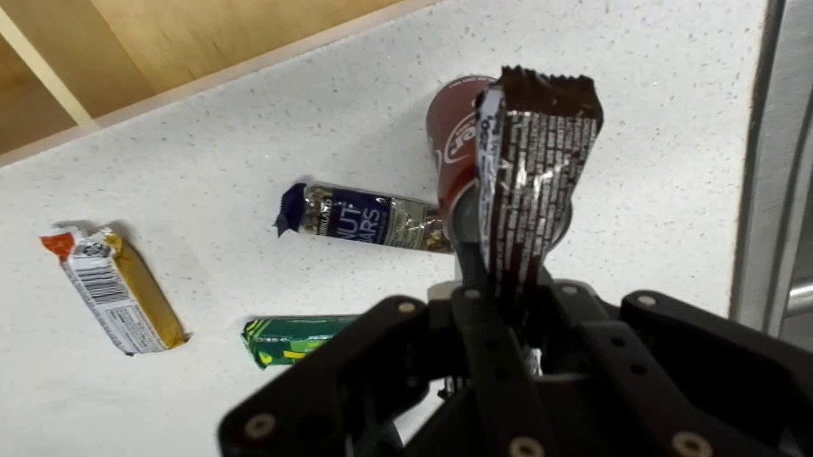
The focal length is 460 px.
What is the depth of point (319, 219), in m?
0.299
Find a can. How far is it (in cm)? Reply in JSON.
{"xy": [455, 127], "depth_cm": 22.8}
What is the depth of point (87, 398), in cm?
43.3
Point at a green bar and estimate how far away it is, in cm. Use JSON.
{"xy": [291, 337], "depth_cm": 36.2}
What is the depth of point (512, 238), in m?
0.130
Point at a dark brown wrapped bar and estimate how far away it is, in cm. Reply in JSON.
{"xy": [537, 171], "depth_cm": 12.0}
